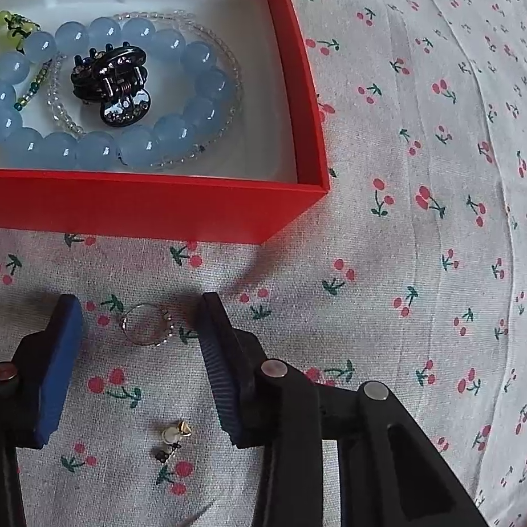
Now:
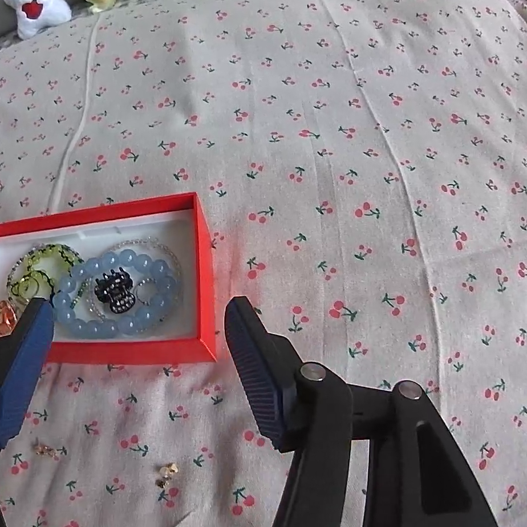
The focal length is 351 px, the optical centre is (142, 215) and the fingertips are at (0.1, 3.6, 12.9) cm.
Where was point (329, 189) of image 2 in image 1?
[405, 48]
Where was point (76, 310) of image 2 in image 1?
[25, 114]
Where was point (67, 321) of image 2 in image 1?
[4, 133]
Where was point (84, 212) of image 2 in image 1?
out of view
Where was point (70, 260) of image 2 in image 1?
[24, 31]
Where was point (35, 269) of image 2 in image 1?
out of view
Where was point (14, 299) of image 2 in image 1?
out of view
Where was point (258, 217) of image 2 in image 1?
[319, 46]
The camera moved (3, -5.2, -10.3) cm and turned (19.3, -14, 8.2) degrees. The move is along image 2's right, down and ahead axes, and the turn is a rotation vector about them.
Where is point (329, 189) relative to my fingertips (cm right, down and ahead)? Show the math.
Same point in image 1: (405, 48)
Lens distortion: too large to triangulate
Depth by eye ≈ 23.1 cm
Right of the camera ≈ 13.8 cm
Down from the camera ≈ -1.9 cm
Offset = (right, down, depth) − fingertips = (13.8, -1.9, 23.1) − (0.1, 3.6, 12.9) = (13.7, -5.5, 10.2) cm
Between the fingers? no
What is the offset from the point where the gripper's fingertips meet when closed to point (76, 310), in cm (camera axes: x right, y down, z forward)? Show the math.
Same point in image 1: (25, 114)
Lens distortion: too large to triangulate
Depth by eye ≈ 21.7 cm
Right of the camera ≈ -4.2 cm
Down from the camera ≈ 6.1 cm
Offset = (right, down, depth) − fingertips = (-4.2, 6.1, 21.7) − (0.1, 3.6, 12.9) = (-4.3, 2.5, 8.8) cm
Between the fingers? no
